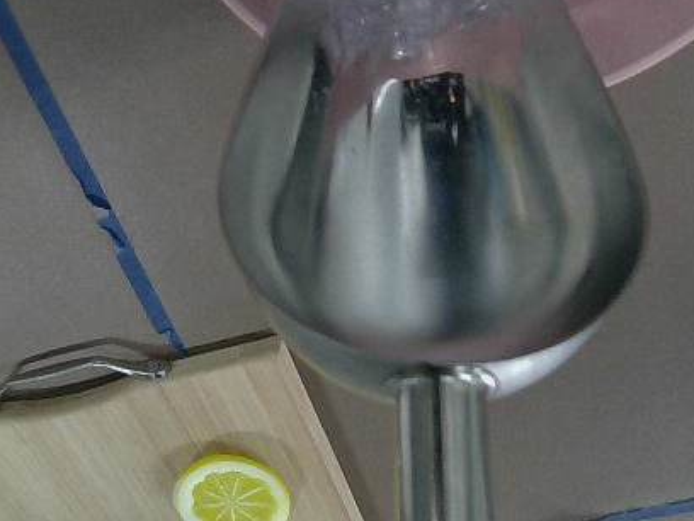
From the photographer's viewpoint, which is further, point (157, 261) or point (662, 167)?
point (157, 261)

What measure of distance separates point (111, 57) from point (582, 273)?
26.3 cm

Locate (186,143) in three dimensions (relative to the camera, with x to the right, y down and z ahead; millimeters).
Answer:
(-72, -52, 360)

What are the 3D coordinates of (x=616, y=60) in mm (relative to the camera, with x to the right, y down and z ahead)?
(85, -63, 247)

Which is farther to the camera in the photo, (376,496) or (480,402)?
(376,496)

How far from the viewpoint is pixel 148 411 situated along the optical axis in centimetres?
41.9

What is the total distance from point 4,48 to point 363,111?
25.3 centimetres

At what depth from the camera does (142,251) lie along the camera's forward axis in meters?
0.388

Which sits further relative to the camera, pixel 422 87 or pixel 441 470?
pixel 422 87

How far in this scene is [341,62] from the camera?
159 millimetres

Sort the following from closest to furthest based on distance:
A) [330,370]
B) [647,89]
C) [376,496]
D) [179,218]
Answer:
1. [330,370]
2. [647,89]
3. [179,218]
4. [376,496]

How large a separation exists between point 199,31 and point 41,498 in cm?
28.6

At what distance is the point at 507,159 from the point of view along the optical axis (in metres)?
0.142

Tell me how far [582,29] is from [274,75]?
139 millimetres

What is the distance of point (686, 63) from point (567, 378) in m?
0.170

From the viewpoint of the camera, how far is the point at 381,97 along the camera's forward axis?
0.488 ft

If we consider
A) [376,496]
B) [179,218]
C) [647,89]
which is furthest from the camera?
[376,496]

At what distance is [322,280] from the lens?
0.141 metres

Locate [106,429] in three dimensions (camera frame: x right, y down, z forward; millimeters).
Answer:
(-130, 92, 427)

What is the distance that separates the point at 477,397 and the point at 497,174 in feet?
0.132

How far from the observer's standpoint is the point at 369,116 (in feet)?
0.484

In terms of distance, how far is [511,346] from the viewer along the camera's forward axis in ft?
0.435

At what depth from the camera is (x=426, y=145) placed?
142 millimetres
